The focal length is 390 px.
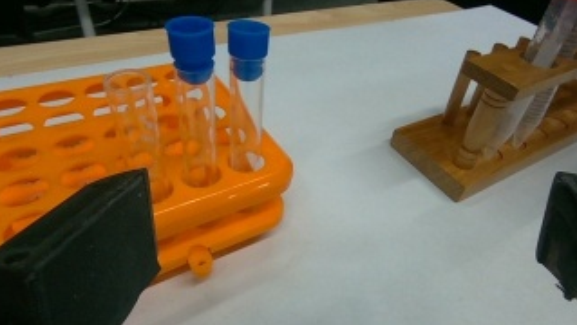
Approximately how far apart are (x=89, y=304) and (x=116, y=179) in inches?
0.94

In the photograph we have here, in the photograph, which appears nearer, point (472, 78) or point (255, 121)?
point (255, 121)

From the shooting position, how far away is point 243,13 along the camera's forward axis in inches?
80.72

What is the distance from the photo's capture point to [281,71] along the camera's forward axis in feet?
1.19

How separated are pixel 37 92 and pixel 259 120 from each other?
132 millimetres

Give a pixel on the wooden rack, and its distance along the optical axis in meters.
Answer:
[512,125], 0.247 meters

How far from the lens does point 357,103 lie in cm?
33.2

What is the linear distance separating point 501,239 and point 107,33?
183.8 cm

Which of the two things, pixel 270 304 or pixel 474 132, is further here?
pixel 474 132

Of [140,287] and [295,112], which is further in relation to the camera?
[295,112]

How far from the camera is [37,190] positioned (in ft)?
0.56

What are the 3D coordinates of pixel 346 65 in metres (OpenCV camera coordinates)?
(0.057, -0.094, 0.383)

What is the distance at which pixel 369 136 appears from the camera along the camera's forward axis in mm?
298

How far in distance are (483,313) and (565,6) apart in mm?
170

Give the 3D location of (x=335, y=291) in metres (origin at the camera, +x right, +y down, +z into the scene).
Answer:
(0.024, 0.065, 0.195)

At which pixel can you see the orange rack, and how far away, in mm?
[37, 154], 186 mm

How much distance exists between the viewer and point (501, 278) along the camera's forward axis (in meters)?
0.21

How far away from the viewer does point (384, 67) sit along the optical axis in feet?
1.27

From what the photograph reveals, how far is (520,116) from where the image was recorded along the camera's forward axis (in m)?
0.24
